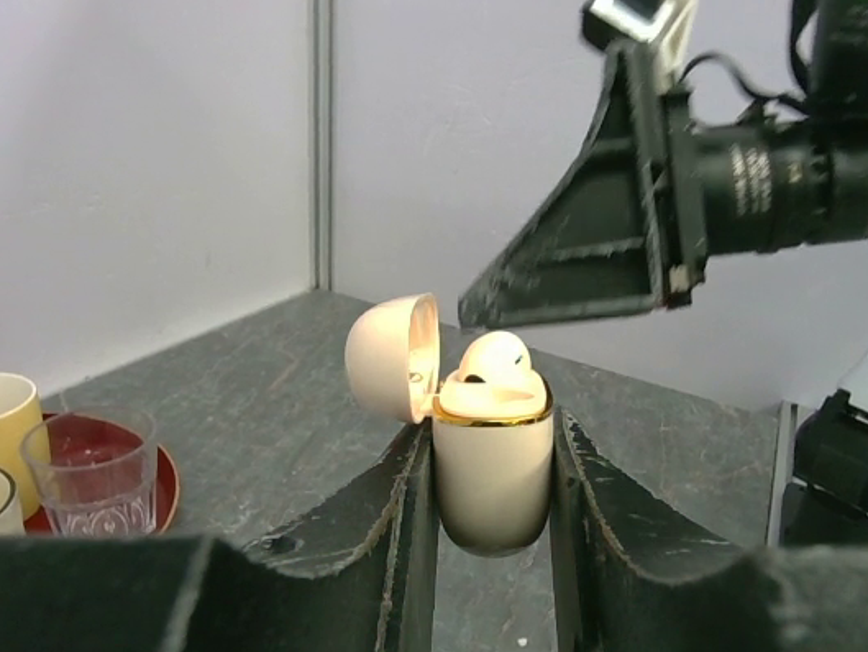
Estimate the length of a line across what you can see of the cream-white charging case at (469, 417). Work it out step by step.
True size ≈ 5.0 cm
Endpoints: (390, 301), (543, 525)
Apparent size = √((543 - 390)² + (525 - 301)²) = 271 px
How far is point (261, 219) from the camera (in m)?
0.917
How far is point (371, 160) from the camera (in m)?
0.958
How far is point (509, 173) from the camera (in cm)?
87.3
